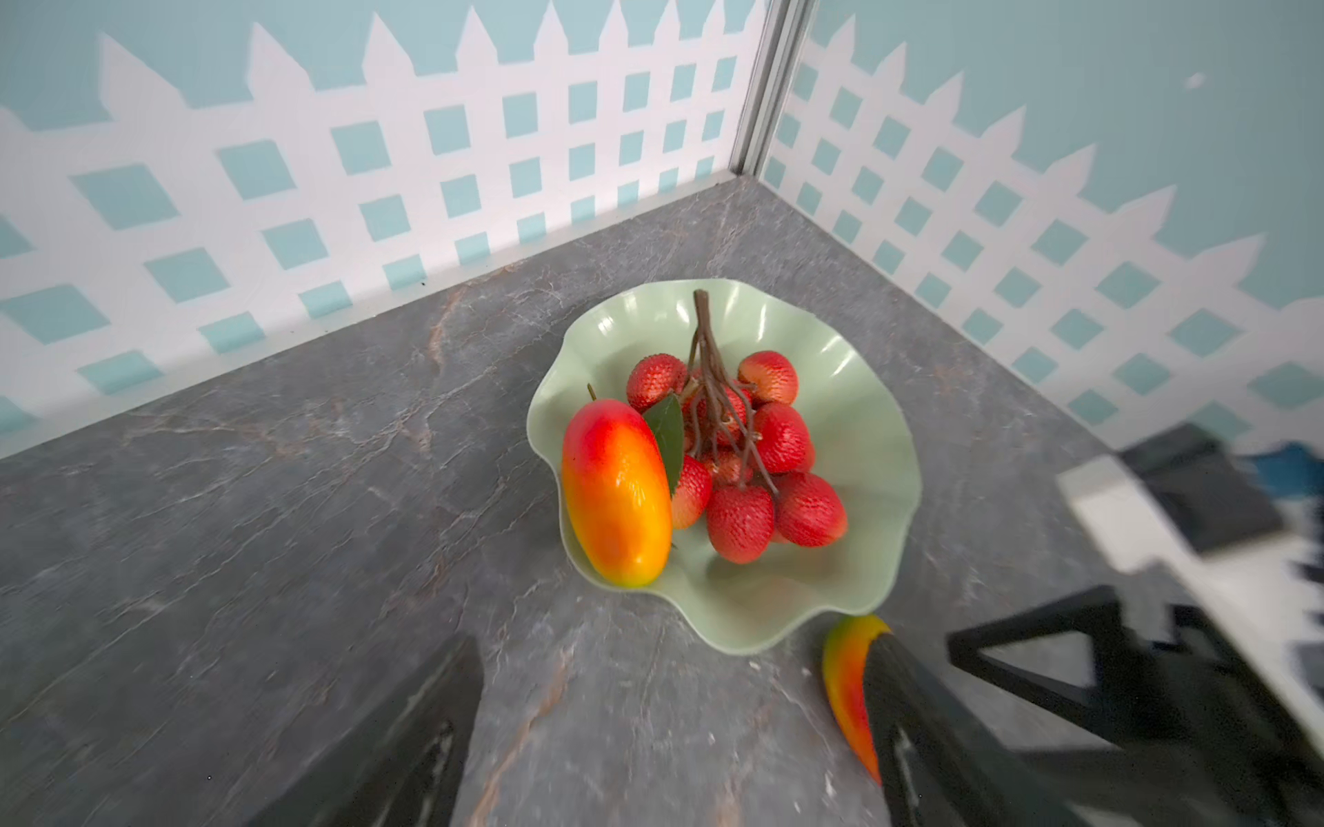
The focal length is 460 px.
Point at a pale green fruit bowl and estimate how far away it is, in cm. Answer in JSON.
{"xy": [742, 604], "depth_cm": 23.6}
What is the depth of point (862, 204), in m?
0.525
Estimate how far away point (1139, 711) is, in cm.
20.7
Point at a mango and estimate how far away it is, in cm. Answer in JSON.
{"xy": [614, 475], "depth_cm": 19.4}
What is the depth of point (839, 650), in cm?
24.3
